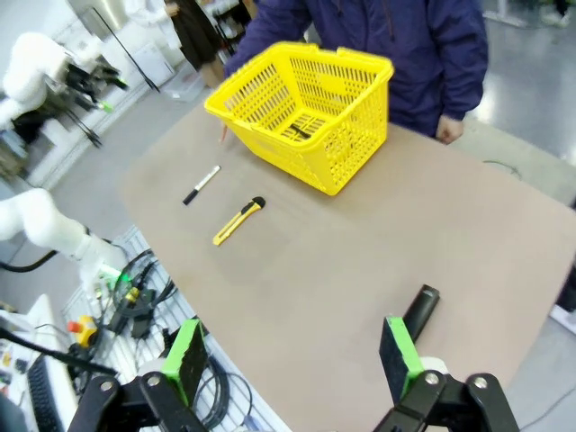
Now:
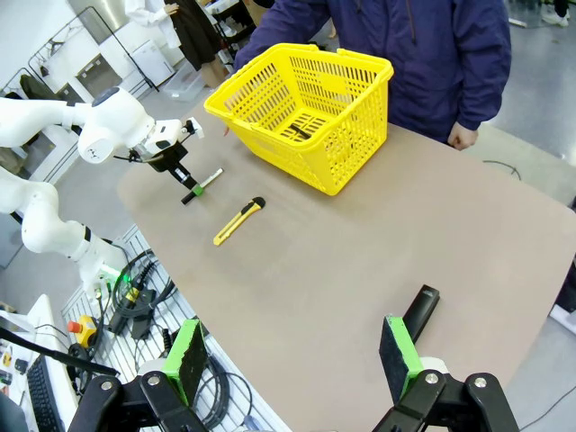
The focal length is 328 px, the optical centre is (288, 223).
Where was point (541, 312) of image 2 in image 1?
[540, 313]
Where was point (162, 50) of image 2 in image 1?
[163, 51]
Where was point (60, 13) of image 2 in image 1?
[61, 14]
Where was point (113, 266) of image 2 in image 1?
[114, 266]
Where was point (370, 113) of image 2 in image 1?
[369, 114]
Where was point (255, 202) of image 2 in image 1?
[255, 202]
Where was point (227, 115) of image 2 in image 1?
[227, 115]
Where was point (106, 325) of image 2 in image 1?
[106, 325]
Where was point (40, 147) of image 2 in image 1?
[40, 146]
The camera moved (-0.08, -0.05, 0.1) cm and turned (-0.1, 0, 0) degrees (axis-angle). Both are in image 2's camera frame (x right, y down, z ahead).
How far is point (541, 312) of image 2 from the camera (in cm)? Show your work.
Same point in image 1: (540, 313)
Lens distortion: too large to triangulate
Depth: about 38.7 cm
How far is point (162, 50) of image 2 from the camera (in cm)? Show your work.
Same point in image 1: (163, 51)
Lens distortion: too large to triangulate
Depth: about 358.5 cm
